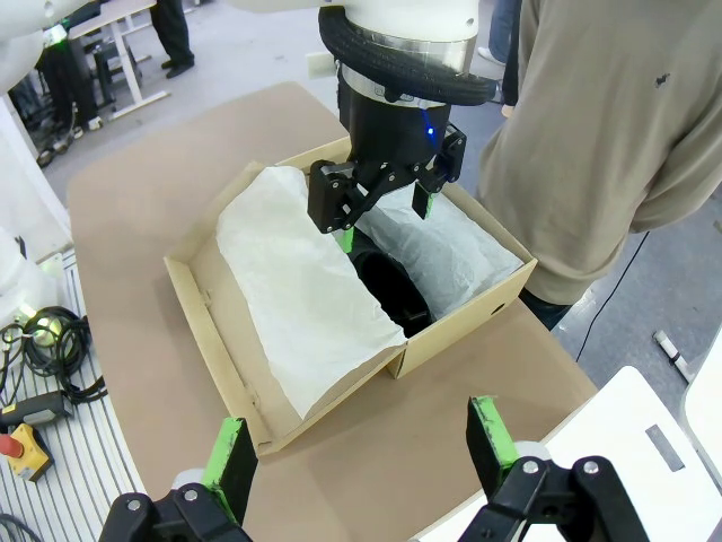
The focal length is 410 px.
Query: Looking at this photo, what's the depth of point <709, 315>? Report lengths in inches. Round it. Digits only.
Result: 46
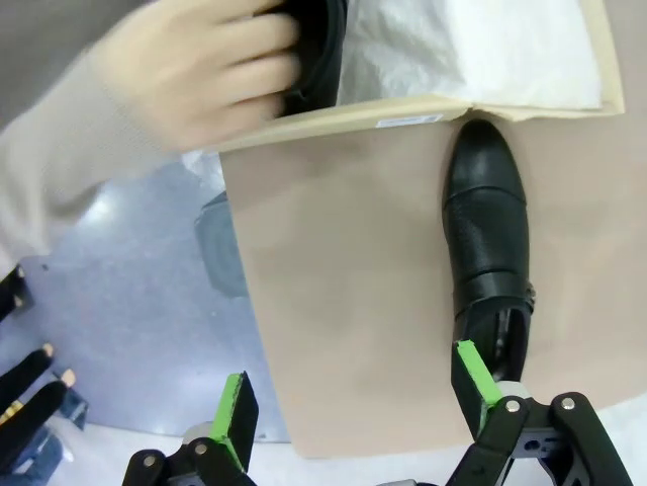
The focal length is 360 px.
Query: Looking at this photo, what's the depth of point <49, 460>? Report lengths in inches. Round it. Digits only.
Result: 66
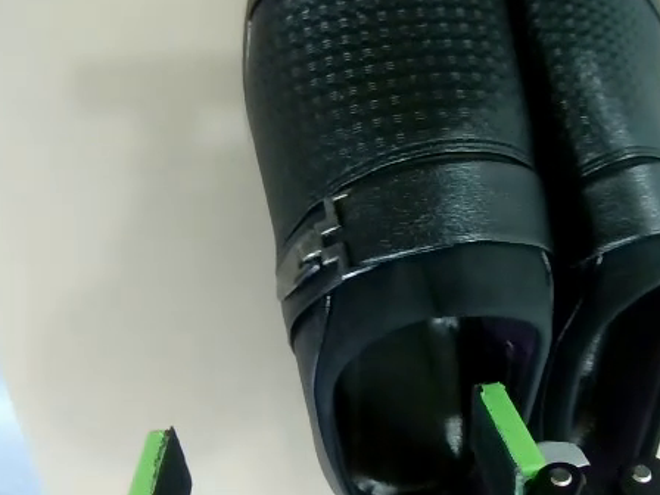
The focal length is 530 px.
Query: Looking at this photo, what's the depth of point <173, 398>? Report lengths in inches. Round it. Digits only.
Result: 9
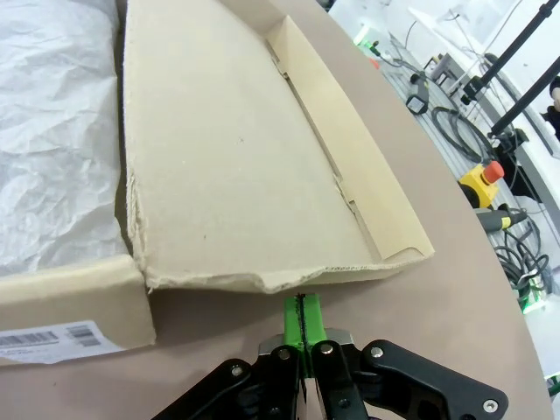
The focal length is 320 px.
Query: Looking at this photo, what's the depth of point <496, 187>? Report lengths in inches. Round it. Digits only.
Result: 21
